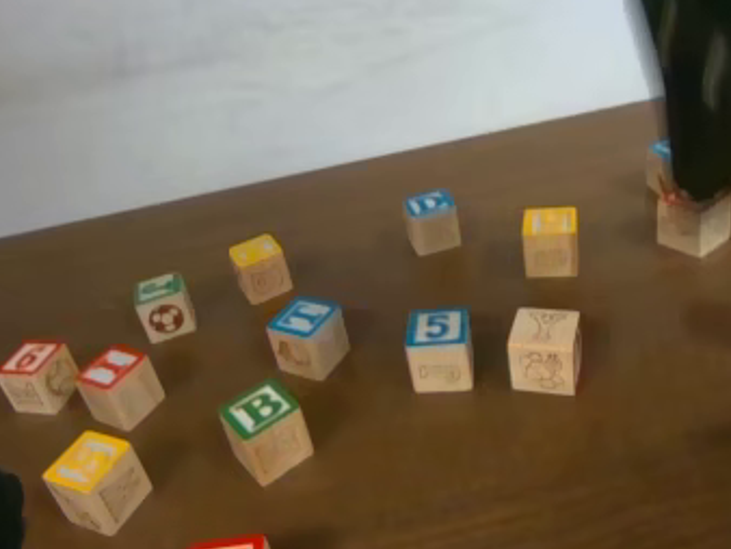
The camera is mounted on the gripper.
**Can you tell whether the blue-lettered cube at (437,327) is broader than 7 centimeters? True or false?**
False

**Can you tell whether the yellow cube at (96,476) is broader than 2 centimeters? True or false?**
True

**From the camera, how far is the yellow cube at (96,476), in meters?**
About 0.307 meters from the camera.

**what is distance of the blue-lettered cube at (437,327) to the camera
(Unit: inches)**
Estimated at 13.8 inches.

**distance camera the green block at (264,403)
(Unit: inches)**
Looks like 12.8 inches.

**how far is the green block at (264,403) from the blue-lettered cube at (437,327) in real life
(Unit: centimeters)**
approx 9.2 centimeters

